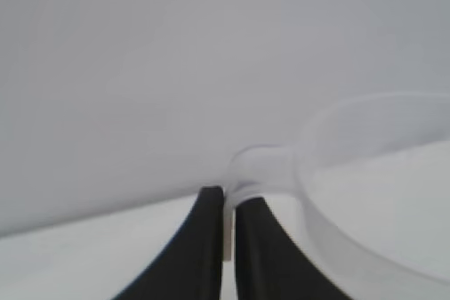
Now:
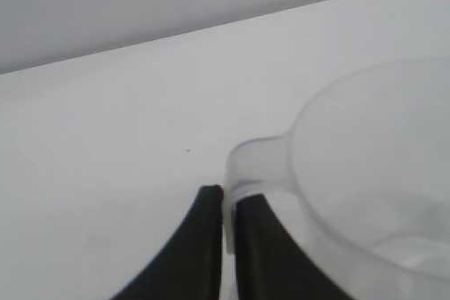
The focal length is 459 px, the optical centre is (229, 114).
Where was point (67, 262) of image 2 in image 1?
out of view
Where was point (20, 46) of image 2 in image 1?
[42, 206]
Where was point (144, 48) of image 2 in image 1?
[157, 205]
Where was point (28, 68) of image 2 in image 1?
[49, 222]
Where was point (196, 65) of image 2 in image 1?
hidden
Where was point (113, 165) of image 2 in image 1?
out of view
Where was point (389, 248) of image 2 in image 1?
out of view
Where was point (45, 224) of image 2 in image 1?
out of view
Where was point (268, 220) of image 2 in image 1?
on the gripper
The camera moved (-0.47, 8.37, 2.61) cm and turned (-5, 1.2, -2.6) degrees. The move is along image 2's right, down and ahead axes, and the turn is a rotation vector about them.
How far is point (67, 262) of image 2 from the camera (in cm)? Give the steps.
In image 1: out of view, so can't triangulate
Depth: about 21.7 cm
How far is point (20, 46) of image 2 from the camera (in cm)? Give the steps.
In image 1: (42, 206)
Lens distortion: small
With the camera's turn undone = (42, 206) rotated by (5, -1.2, 2.6) degrees = (30, 157)
Disparity in y = 157 - 46 = 111 px
Pixels from centre = 157 - 114 = 43 px
Depth = (focal length * move down - pixels from centre * move ahead) / disparity = (459 * 8.37 - 43 * 2.61) / 111 = (3841.83 - 112.23) / 111 = 3729.6 / 111 = 33.6 cm
